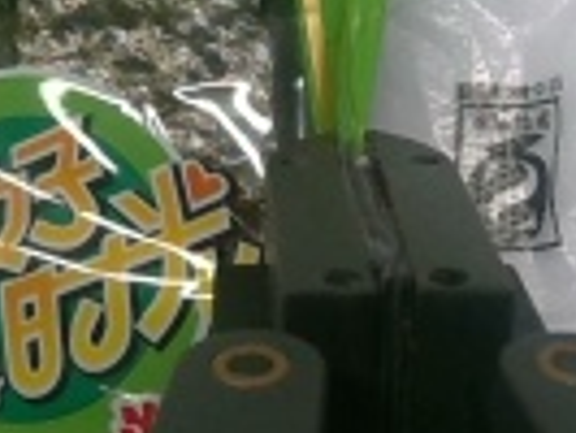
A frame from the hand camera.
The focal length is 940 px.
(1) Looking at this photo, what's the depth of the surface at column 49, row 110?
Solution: roughly 11.3 cm
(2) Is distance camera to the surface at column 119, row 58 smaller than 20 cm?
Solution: yes
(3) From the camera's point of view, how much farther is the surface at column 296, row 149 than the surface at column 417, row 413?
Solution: roughly 2.2 cm
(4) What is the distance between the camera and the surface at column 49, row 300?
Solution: roughly 11.1 cm
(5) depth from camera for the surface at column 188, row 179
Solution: roughly 10.9 cm
